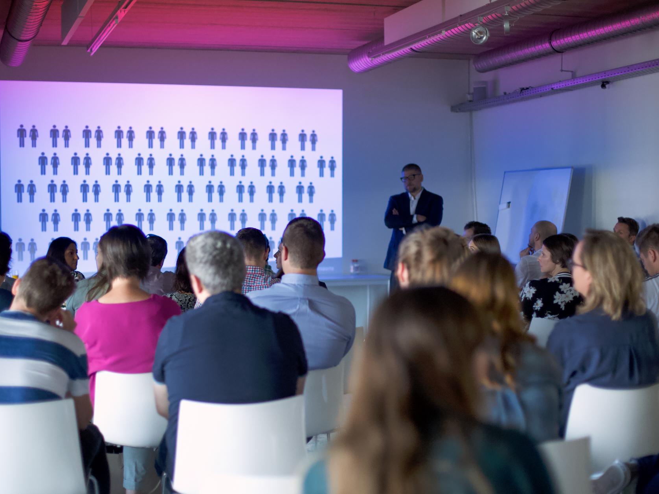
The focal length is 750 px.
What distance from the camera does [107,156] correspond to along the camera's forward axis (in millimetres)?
8753

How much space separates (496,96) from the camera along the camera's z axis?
9297mm

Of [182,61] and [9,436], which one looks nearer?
[9,436]

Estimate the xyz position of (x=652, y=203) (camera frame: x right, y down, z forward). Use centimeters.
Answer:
(311, -42, 728)

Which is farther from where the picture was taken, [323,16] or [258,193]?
[258,193]

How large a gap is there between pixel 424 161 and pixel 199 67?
3.15 m

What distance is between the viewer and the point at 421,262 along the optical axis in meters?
2.63

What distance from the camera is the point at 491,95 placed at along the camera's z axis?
32.0 ft

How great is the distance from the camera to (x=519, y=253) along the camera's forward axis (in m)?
8.51

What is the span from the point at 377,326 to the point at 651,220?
6.84 meters

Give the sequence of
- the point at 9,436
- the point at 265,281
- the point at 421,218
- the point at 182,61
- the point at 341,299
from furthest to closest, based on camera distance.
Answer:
1. the point at 182,61
2. the point at 421,218
3. the point at 265,281
4. the point at 341,299
5. the point at 9,436

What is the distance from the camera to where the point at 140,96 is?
349 inches

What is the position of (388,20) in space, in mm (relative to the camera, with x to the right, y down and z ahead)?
(587, -2273, 7546)

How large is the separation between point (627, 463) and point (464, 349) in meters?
1.85

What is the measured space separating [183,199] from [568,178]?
441 centimetres

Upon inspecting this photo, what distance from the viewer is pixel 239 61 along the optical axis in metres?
9.23

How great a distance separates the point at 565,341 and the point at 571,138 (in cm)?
610

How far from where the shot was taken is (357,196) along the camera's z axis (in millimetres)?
9708

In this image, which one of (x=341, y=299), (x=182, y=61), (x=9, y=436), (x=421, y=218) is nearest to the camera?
(x=9, y=436)

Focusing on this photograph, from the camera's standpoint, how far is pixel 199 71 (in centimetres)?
910

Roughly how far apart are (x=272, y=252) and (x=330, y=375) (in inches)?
267

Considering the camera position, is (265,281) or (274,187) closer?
(265,281)

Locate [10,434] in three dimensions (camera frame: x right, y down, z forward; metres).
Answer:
(-0.95, 0.55, 2.21)
